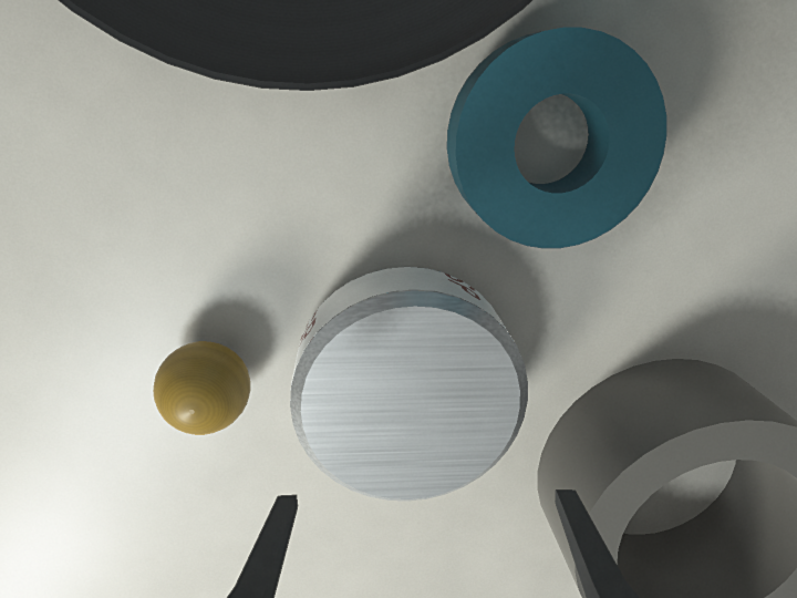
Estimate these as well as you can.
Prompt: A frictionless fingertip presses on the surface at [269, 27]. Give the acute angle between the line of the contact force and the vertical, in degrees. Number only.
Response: 31

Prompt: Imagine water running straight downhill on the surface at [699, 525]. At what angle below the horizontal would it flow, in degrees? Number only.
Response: 90

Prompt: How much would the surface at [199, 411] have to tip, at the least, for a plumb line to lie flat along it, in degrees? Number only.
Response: 82

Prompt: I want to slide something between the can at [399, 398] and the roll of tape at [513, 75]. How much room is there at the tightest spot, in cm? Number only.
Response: 2.3

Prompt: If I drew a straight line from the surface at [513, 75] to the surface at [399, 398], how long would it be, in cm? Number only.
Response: 11.2

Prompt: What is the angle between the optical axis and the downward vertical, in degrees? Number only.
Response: 21

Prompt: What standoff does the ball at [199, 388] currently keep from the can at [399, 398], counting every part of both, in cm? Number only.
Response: 1.6

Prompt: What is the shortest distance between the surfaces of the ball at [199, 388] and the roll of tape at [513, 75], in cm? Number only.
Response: 10.0

